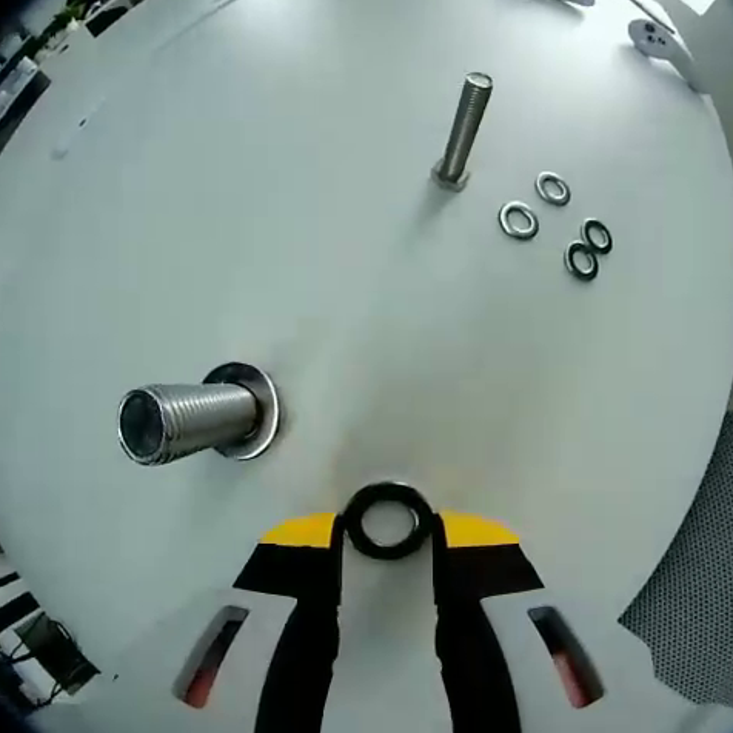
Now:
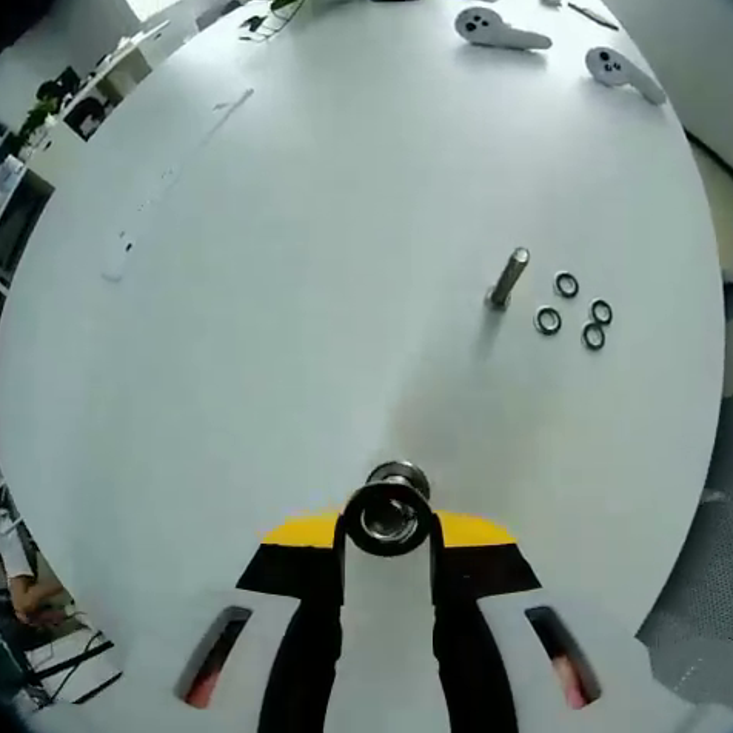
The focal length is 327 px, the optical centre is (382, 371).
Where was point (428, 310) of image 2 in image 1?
[355, 176]
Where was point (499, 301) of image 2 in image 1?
[452, 176]
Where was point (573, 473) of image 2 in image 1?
[524, 444]
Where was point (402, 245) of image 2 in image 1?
[346, 110]
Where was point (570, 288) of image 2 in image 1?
[559, 195]
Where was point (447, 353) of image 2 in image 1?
[365, 229]
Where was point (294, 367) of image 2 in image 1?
[177, 232]
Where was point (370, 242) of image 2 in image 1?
[309, 105]
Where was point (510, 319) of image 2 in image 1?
[465, 205]
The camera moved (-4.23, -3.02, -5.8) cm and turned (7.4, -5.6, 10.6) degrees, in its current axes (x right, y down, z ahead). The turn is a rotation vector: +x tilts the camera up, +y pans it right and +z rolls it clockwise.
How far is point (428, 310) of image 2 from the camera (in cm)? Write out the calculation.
In image 1: (355, 176)
Lens distortion: too large to triangulate
Estimated depth ≈ 19.7 cm
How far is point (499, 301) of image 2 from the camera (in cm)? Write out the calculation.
In image 1: (452, 176)
Lens distortion: too large to triangulate
Estimated depth ≈ 18.4 cm
